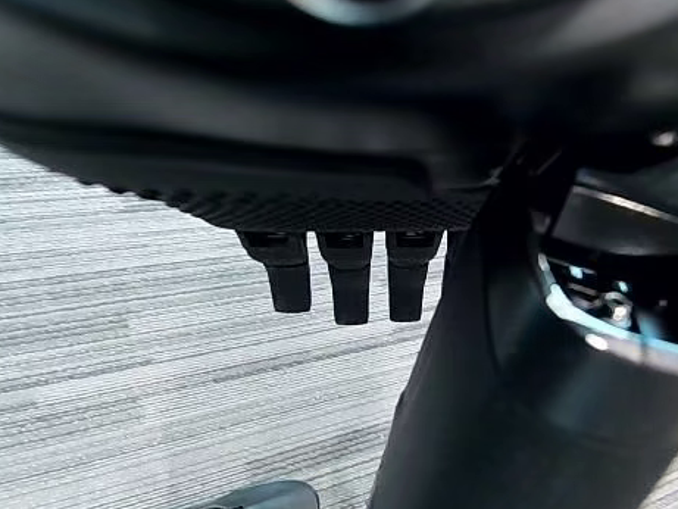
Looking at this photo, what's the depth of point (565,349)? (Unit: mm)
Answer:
56mm
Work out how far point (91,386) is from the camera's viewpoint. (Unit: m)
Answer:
0.571m
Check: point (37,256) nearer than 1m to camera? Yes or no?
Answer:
yes
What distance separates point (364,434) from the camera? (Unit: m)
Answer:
0.586m
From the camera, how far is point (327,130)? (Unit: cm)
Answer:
6.0cm
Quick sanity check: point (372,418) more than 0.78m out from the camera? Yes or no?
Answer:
no
